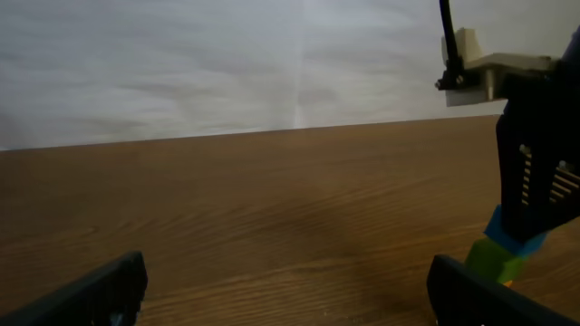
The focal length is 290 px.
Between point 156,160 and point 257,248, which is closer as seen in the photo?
point 257,248

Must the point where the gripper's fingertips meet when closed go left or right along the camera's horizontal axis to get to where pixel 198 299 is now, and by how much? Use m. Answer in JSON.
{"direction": "left", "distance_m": 0.085}

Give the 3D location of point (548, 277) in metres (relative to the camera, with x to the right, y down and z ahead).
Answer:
(0.305, 0.131, 0.335)

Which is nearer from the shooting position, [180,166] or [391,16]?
[180,166]

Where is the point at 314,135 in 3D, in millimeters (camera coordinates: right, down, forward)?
(71, -64, 666)

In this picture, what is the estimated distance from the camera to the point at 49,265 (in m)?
0.315

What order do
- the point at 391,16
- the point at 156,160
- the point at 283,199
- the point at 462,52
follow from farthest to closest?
the point at 391,16 → the point at 156,160 → the point at 283,199 → the point at 462,52

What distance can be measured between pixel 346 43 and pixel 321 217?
407 mm

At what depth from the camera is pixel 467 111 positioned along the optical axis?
0.845m

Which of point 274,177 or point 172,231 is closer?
point 172,231

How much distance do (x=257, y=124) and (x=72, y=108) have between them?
35.4 centimetres

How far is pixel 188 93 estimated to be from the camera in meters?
0.583

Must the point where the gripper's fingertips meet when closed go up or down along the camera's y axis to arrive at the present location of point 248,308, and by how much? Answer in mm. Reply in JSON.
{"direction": "down", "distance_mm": 105}

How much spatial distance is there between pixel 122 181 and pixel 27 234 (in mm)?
136

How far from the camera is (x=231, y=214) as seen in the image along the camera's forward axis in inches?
16.02

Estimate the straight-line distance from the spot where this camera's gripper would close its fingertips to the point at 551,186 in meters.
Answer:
0.174

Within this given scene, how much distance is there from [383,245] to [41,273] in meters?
0.386

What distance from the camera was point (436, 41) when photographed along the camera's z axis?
0.690 m

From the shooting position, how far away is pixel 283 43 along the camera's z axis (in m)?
0.590

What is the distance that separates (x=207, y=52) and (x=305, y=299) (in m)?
0.465

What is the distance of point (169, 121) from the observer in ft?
1.967

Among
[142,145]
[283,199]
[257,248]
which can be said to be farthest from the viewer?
[142,145]

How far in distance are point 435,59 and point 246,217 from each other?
24.52 inches

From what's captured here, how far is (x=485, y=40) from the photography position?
2.400 ft

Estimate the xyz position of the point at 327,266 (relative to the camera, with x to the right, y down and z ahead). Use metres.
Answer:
(0.050, 0.118, 0.335)

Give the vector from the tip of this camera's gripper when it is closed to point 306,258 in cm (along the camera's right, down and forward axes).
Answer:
(2.7, 7.5, 24.6)

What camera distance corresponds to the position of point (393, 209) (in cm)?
43.5
